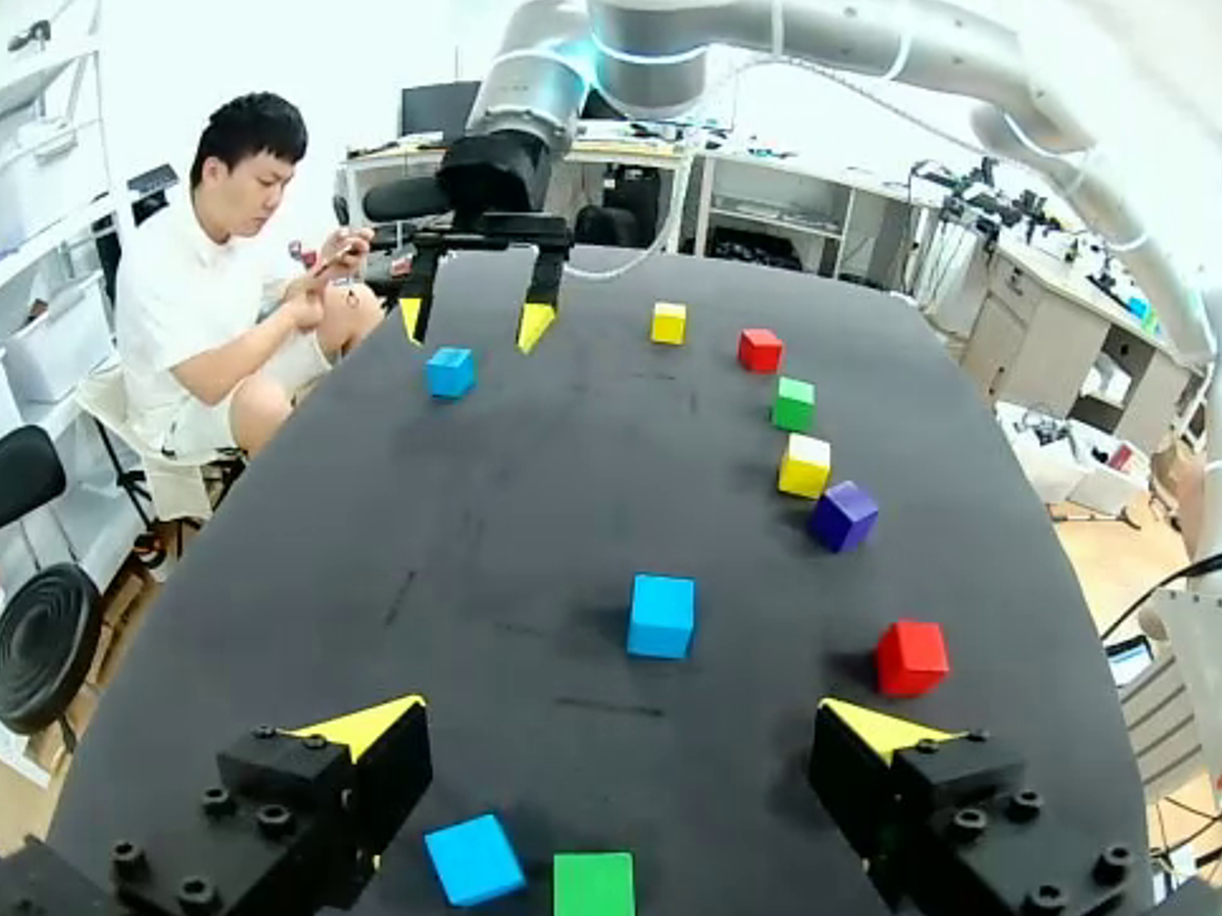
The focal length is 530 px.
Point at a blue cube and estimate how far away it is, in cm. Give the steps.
Pixel: (664, 600)
Endpoints: (658, 655), (665, 577)
Apparent size = sqrt((665 - 658)^2 + (655 - 577)^2) = 78 px
Real size: about 4.0 cm
Distance = focal length * real size / apparent size = 530 * 4.0 / 78 = 27.2 cm
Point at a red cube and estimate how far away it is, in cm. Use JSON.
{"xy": [912, 664], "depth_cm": 23.7}
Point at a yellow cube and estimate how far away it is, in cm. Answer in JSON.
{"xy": [805, 464], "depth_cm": 34.7}
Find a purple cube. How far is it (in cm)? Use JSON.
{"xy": [843, 514], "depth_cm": 31.2}
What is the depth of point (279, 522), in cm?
31.7
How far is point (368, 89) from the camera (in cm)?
203.1
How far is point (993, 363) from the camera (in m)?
1.637
